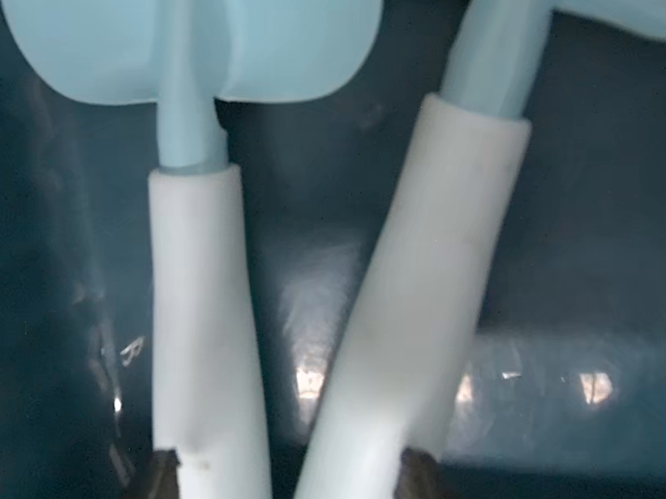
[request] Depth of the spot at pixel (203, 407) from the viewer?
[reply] 100 millimetres.
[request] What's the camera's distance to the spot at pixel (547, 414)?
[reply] 121 millimetres.
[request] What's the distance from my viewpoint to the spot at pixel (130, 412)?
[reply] 137 millimetres.
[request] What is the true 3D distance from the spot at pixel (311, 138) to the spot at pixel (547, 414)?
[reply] 71 millimetres.
